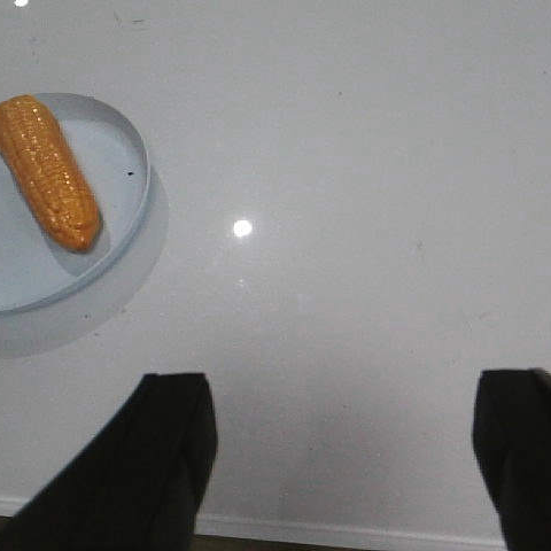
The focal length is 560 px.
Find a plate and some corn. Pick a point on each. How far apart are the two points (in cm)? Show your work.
Plate: at (18, 270), depth: about 38.6 cm
Corn: at (26, 134), depth: about 38.7 cm
Gap in the image plane: about 9.2 cm
Depth gap = 38.7 - 38.6 = 0.1 cm
Total distance = sqrt(gap in the image plane^2 + depth gap^2) = sqrt(9.2^2 + 0.1^2) = 9.2 cm
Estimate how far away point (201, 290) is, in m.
0.374
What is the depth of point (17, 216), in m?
0.407
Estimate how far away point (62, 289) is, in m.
0.361
